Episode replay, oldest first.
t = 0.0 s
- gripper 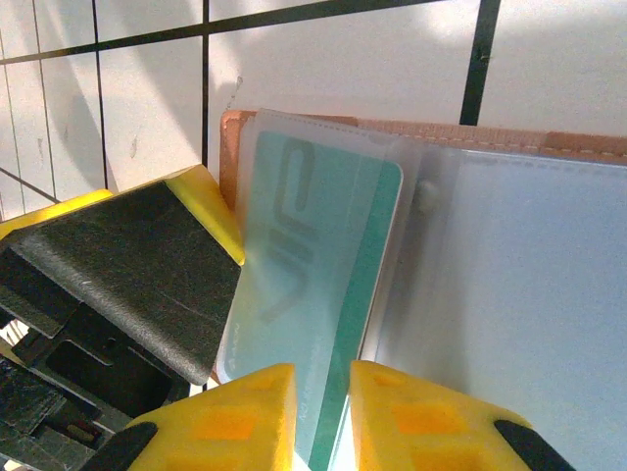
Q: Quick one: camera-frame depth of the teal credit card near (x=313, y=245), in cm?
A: Somewhere near 11.0 centimetres.
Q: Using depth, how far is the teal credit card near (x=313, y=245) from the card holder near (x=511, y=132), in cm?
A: ~5.6 centimetres
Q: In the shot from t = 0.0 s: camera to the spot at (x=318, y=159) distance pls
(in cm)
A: I'd estimate 10.6 centimetres.
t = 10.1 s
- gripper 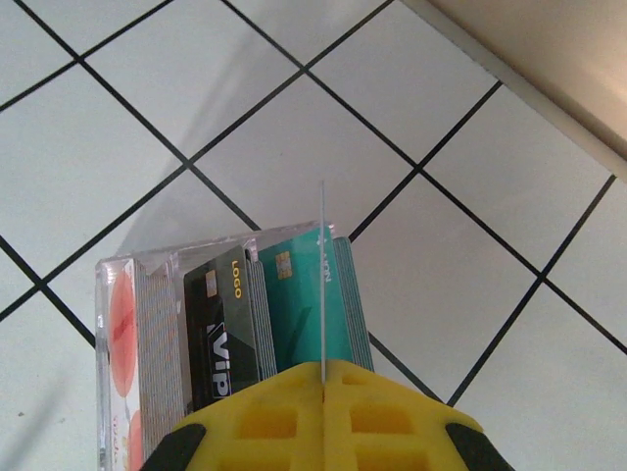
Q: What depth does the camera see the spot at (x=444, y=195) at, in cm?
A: Approximately 24.2 centimetres.
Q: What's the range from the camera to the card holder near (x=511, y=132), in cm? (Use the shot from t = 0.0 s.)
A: Depth: 7.7 centimetres.
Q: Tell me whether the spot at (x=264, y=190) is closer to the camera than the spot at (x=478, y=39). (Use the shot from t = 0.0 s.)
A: no
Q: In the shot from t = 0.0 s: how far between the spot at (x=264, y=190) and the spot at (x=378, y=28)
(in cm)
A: About 5.6 centimetres apart.
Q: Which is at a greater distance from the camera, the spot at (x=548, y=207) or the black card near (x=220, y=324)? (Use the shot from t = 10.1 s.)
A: The farther one is the spot at (x=548, y=207).
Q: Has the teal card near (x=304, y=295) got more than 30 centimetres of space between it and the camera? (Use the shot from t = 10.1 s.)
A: no
